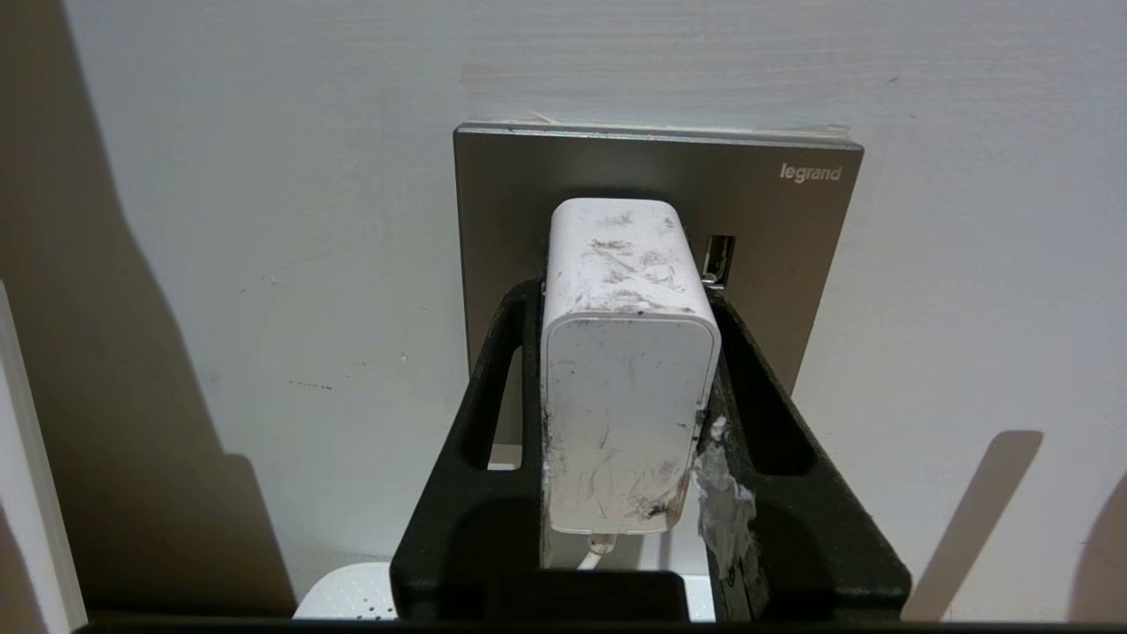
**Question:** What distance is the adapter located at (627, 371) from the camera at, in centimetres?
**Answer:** 9.7 centimetres

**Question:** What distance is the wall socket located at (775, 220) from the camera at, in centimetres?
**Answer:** 13.2 centimetres

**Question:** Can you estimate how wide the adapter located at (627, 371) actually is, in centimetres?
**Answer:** 3.0 centimetres

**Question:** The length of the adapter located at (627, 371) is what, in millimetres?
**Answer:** 71 millimetres

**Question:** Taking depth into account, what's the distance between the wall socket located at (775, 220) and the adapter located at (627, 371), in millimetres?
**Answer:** 61 millimetres

